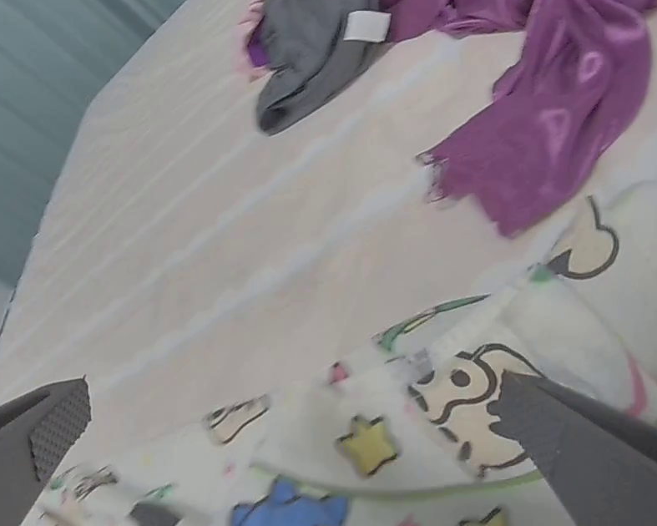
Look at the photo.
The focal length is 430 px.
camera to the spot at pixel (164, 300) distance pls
around 12.3 inches

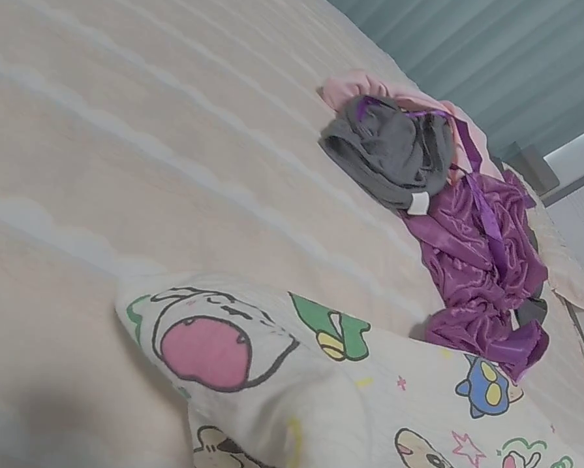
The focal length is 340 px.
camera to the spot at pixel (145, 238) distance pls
around 6.0 inches

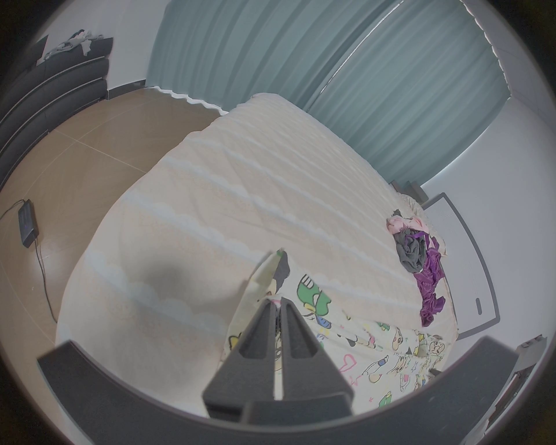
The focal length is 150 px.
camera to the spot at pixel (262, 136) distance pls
around 12.8 inches

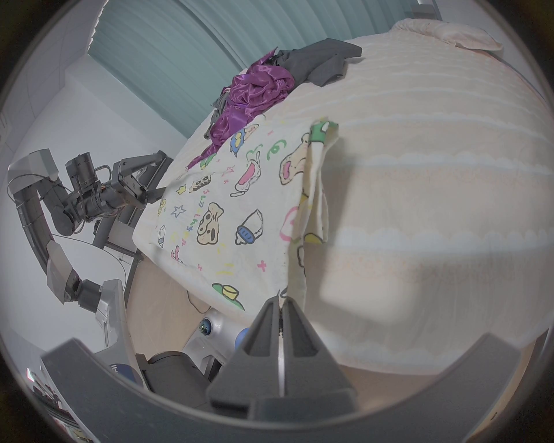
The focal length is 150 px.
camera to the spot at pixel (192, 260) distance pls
around 5.4 inches

